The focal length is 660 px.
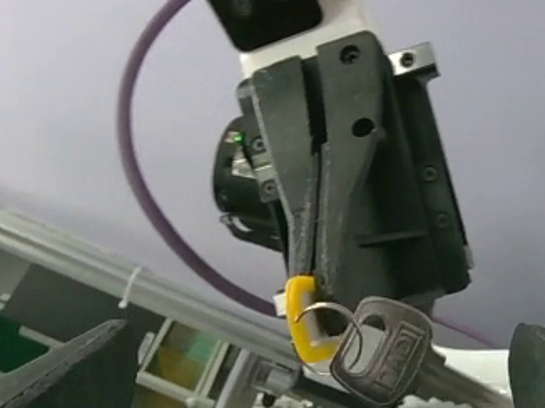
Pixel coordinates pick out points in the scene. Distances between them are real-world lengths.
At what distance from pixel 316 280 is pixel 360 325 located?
0.02m

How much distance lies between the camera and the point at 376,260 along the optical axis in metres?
0.22

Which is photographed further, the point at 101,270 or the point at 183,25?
the point at 101,270

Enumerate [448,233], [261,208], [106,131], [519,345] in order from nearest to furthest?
[519,345], [448,233], [261,208], [106,131]

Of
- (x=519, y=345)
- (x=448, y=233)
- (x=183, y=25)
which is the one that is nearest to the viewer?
(x=519, y=345)

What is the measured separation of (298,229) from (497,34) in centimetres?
53.0

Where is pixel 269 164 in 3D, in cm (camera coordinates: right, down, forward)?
(0.0, -1.5, 25.9)

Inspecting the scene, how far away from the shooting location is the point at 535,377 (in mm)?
124

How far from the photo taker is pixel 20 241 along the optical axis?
77.2 cm

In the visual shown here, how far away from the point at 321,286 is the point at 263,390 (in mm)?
893

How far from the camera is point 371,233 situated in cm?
22.1

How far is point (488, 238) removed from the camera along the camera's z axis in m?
0.72

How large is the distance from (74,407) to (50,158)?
27.08 inches

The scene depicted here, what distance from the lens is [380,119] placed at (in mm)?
226

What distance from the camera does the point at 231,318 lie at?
765mm

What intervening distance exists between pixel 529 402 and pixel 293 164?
12.1 centimetres

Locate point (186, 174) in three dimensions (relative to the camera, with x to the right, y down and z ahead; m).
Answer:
(-0.092, -0.031, 0.734)

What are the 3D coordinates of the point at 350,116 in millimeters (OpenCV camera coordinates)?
(27, -30, 228)

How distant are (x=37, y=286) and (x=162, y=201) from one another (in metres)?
0.30

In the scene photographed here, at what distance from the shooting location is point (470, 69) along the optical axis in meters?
0.66

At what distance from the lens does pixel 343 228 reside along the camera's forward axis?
188 mm

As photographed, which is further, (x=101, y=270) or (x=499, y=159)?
(x=101, y=270)

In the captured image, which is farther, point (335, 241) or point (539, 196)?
point (539, 196)
